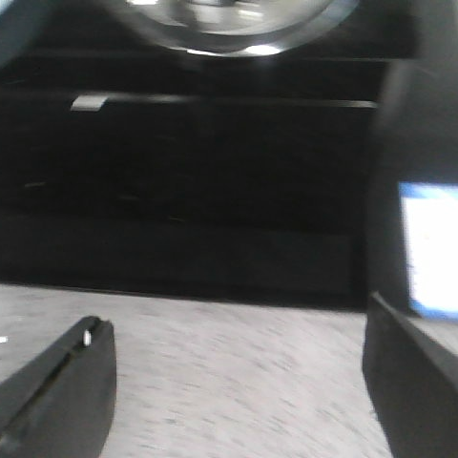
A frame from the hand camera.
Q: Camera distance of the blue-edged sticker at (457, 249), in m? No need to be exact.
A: About 0.24 m.
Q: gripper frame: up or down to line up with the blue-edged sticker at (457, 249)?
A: Down.
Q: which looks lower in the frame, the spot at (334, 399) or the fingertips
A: The spot at (334, 399).
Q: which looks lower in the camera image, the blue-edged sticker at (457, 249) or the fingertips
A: The fingertips.
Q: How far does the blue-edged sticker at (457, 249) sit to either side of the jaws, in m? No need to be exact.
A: Right by 0.11 m.
